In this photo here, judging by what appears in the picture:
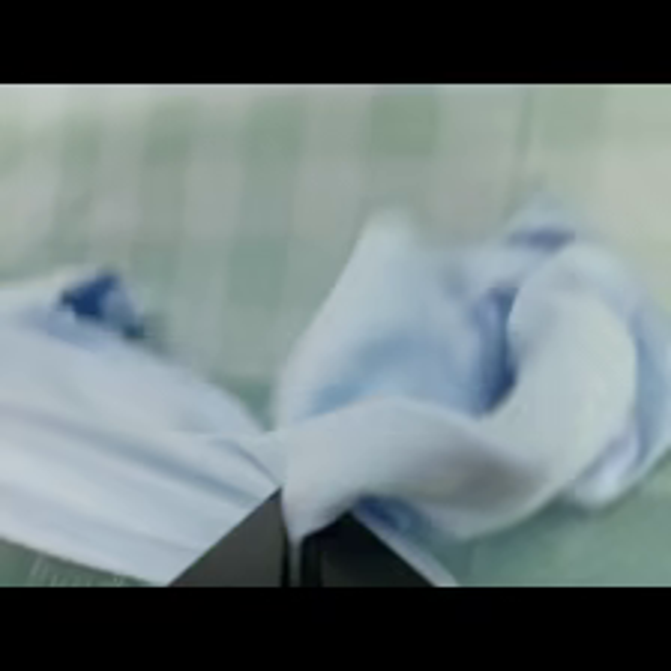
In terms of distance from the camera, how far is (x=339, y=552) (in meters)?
0.148

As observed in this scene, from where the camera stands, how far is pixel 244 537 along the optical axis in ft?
0.507

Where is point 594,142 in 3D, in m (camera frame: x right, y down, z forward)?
(0.136, -0.103, 0.309)

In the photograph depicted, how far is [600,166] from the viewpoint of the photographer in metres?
0.307

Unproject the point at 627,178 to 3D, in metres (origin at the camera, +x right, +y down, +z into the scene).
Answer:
(0.147, -0.085, 0.302)

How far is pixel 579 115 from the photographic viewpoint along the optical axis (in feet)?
1.025

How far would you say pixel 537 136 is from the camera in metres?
0.319

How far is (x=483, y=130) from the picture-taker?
0.330 m

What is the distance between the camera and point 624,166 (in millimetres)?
303

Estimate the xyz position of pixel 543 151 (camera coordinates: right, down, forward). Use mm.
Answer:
(116, -102, 317)

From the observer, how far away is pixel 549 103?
1.043 feet

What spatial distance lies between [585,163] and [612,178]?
0.54 inches

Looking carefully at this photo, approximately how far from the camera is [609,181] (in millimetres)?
305
